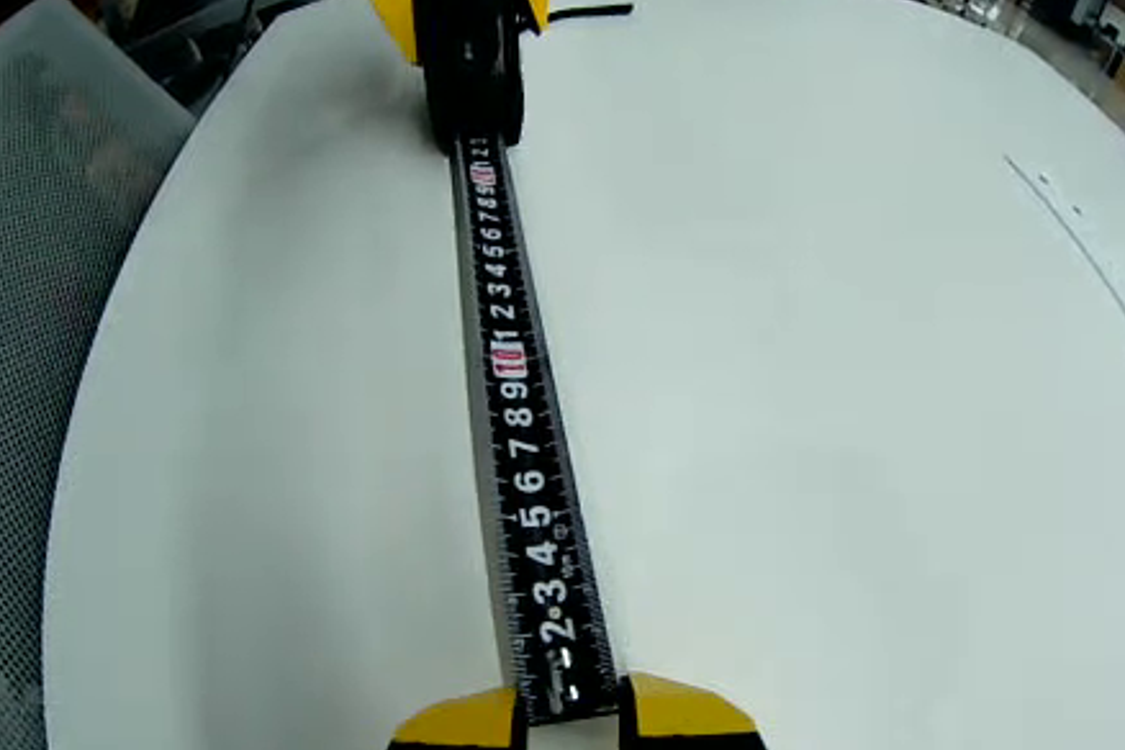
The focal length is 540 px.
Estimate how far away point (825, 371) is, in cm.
17.3
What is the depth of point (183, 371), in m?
0.171
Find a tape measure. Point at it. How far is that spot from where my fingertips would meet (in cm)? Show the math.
Where the fingertips would meet: at (596, 678), depth ≈ 12.5 cm
Tape measure: at (545, 584), depth ≈ 12.8 cm
Forward = object depth - fingertip depth = 12.8 - 12.5 = 0.3 cm
Right of the fingertips ≈ -1.3 cm
Down from the fingertips ≈ -2.4 cm
Distance = √(forward² + right² + down²) = √(0.3² + (-1.3)² + (-2.4)²) = 2.7 cm
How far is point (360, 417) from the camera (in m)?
0.163
